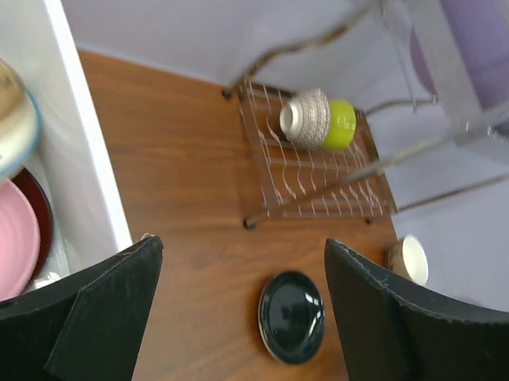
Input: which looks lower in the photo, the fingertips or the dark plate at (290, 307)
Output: In the photo, the dark plate at (290, 307) appears lower than the fingertips.
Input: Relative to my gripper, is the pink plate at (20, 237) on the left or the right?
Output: To center on the pink plate at (20, 237), the arm must translate left.
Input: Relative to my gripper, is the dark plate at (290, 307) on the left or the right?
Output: To center on the dark plate at (290, 307), the arm must translate right.
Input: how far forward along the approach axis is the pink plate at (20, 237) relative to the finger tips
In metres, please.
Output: The axial distance from the jaws to the pink plate at (20, 237) is 0.081m.
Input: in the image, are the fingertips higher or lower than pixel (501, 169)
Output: In the image, the fingertips appear lower than pixel (501, 169).
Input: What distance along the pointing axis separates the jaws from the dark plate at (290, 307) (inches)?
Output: The fingertips would draw even with the dark plate at (290, 307) after a forward move of 4.9in.
